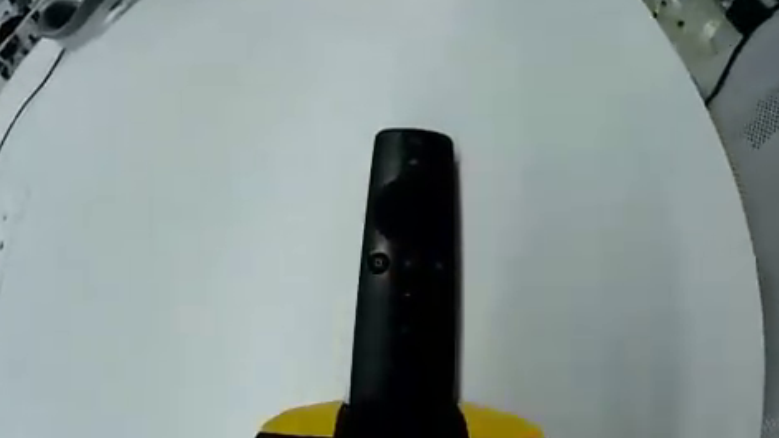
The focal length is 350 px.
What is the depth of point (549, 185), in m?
0.157
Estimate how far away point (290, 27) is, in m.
0.221
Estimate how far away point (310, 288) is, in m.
0.138
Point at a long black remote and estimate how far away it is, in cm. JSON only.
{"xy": [397, 422], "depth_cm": 9.9}
